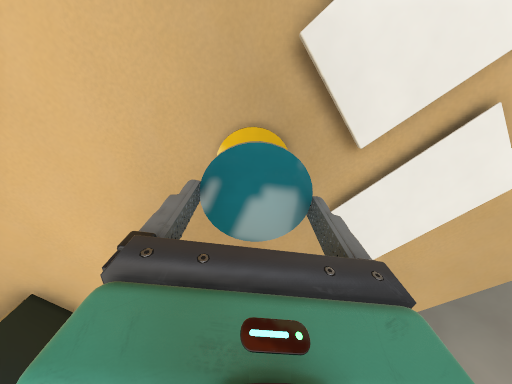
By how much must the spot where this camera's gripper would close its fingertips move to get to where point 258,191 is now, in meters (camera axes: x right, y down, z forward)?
(0.002, -0.006, -0.009)

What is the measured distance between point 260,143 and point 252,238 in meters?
0.095

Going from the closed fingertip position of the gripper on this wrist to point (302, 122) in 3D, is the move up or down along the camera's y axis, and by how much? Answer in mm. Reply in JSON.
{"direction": "up", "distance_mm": 91}

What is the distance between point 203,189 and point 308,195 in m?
0.092

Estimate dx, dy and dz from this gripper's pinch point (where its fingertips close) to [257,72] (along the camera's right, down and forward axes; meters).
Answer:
(0.002, -0.136, 0.032)

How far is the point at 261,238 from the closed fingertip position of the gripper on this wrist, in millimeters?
45

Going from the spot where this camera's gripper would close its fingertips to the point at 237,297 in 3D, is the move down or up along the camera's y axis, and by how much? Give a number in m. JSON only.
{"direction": "down", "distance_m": 0.028}

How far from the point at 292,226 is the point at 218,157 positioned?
95 millimetres

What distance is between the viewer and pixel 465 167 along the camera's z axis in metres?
0.236

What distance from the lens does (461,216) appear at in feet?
0.959

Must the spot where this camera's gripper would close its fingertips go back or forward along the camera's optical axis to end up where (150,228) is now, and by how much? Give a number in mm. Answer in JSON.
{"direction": "back", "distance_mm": 70}

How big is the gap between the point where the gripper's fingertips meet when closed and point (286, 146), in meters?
0.103

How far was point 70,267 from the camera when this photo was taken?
33.6 centimetres

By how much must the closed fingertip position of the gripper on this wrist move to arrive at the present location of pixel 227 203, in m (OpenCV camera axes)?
(-0.026, 0.005, -0.003)

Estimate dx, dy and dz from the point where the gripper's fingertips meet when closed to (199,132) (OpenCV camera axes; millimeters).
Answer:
(-71, -80, 60)

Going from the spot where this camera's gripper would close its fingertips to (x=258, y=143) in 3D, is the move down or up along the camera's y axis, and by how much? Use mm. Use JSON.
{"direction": "up", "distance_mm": 42}

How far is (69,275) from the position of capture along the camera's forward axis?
0.346 meters

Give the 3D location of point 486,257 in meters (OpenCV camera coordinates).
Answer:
(0.435, 0.124, 0.338)

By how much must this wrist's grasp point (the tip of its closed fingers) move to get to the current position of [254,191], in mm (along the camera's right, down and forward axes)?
(-1, -6, -9)

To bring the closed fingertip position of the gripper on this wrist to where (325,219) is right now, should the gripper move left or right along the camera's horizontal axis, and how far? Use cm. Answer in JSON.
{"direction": "right", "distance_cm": 5.1}
